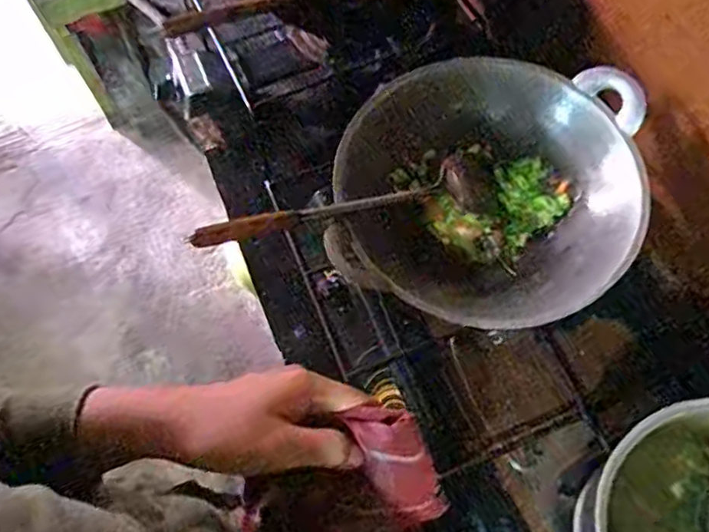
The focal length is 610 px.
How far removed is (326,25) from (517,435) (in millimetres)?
658

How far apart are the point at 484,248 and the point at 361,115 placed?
0.789 feet

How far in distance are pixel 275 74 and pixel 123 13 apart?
23.49 inches

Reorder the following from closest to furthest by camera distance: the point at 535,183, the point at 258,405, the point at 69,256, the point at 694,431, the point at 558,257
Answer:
the point at 258,405 < the point at 694,431 < the point at 558,257 < the point at 535,183 < the point at 69,256

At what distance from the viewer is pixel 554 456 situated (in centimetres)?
70.9

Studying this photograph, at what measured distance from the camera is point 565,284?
70.2cm

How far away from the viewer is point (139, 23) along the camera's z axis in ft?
4.572

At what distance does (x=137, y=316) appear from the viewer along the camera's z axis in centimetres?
164.7

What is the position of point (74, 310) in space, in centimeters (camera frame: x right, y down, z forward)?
(-73.4, 11.2, 161.9)

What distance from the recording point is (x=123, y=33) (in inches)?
56.79

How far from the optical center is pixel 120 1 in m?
1.315

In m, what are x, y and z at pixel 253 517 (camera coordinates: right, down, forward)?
(-0.067, 0.165, 0.425)

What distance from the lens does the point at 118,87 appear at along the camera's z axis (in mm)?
1662

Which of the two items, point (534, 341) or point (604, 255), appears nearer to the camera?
point (604, 255)

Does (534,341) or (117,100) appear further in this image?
(117,100)

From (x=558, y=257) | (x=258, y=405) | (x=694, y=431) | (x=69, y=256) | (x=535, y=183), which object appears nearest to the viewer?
(x=258, y=405)

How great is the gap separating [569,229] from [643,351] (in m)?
0.177

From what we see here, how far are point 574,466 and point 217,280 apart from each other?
3.706ft

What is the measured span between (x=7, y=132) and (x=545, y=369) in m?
2.051

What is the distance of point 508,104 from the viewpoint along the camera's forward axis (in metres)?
0.796

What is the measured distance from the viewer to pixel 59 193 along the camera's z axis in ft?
5.590

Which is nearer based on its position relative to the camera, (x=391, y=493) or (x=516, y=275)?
(x=391, y=493)

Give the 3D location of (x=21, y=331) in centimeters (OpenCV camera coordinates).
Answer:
(-85.4, 16.3, 158.7)
